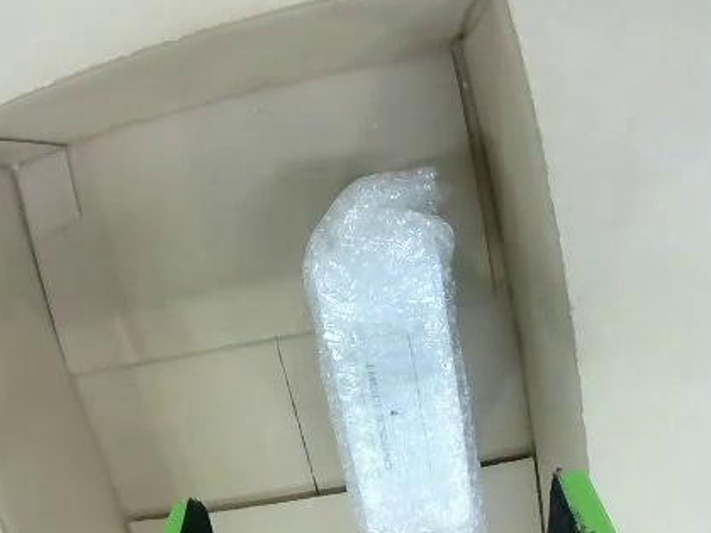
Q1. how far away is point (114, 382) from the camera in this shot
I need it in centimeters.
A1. 32.5

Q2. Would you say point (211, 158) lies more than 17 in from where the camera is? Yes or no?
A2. No

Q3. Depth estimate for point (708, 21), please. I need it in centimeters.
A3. 17.4

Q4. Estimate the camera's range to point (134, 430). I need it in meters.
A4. 0.329

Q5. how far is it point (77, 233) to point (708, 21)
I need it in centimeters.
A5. 31.0

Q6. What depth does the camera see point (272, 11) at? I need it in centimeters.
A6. 18.7

